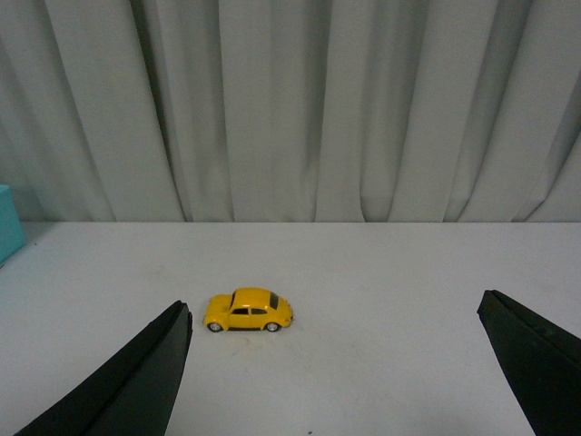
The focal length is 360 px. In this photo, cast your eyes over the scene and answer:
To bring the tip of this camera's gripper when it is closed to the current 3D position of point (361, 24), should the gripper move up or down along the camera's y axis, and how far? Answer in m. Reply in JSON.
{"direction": "up", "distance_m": 0.254}

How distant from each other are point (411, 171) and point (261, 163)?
222 mm

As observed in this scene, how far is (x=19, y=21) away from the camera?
0.43 meters

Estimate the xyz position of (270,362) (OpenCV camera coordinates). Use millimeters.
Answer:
(-22, 153, 392)

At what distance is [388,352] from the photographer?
1.318 feet

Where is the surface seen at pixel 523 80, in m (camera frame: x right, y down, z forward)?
(0.303, -0.185, 0.466)

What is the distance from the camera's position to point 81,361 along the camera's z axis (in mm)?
397

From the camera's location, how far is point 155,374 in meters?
0.08

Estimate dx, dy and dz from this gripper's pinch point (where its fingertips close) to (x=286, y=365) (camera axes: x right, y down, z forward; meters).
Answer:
(-0.013, 0.132, 0.288)

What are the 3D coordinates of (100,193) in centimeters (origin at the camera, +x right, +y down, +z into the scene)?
(-30.9, -4.8, 58.3)

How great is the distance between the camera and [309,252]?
1.874 feet

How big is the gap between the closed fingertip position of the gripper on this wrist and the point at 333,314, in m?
0.37

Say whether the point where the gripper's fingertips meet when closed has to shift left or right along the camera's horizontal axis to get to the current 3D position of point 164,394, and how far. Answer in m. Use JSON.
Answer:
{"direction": "left", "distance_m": 0.038}

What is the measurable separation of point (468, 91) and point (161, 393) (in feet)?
1.66

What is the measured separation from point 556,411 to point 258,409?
0.32 meters

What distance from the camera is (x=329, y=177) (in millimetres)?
543

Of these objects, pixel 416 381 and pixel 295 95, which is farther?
pixel 295 95

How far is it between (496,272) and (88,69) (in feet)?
2.05

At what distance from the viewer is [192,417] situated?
341 millimetres

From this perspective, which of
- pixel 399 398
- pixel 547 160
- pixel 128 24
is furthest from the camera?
pixel 547 160

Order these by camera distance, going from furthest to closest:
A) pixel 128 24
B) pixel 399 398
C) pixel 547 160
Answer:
1. pixel 547 160
2. pixel 128 24
3. pixel 399 398

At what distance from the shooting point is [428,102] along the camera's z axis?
477mm

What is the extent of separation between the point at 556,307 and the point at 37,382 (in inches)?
24.19

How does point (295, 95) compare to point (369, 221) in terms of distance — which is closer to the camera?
point (295, 95)

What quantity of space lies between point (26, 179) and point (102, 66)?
0.812 feet

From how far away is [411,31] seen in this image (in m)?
0.44

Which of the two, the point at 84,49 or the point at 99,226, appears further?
the point at 99,226
